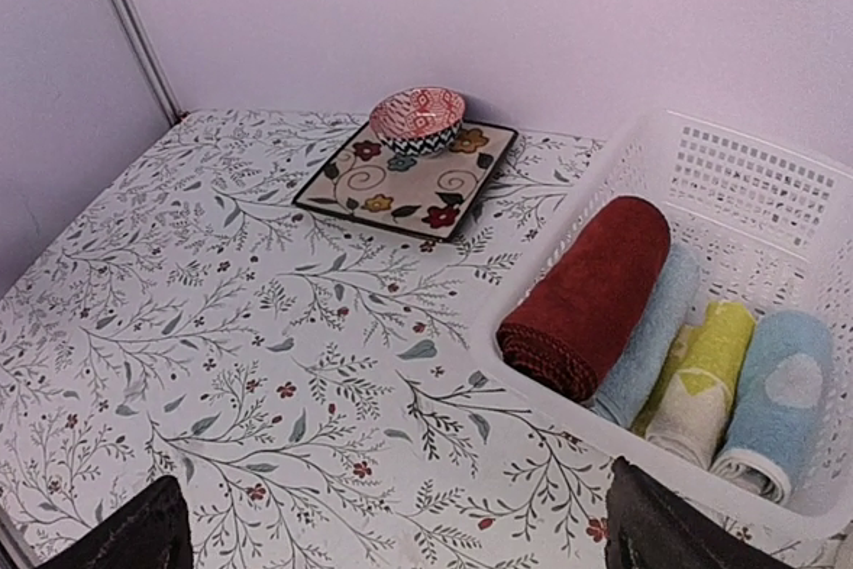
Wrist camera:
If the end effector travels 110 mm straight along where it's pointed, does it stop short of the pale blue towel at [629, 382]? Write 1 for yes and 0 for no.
1
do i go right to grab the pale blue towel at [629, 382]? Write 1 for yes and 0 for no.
1
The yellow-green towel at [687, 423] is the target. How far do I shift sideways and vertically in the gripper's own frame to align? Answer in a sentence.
Aligning the claw with the yellow-green towel at [687, 423] in the gripper frame takes 183 mm to the right and 118 mm down.
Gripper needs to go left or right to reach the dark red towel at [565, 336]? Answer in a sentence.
In the photo, the dark red towel at [565, 336] is found to the right of the gripper.
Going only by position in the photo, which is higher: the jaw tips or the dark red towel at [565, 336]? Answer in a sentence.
In the photo, the dark red towel at [565, 336] appears higher than the jaw tips.
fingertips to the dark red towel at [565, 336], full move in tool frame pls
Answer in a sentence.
In the tool frame, the offset from the fingertips to the dark red towel at [565, 336] is 96 mm to the right, 66 mm down and 153 mm forward.
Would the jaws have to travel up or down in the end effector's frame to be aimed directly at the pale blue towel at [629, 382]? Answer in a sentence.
In the gripper's own frame, the vertical direction toward the pale blue towel at [629, 382] is down.
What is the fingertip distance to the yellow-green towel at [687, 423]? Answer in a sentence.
The distance separating the yellow-green towel at [687, 423] from the fingertips is 251 mm.
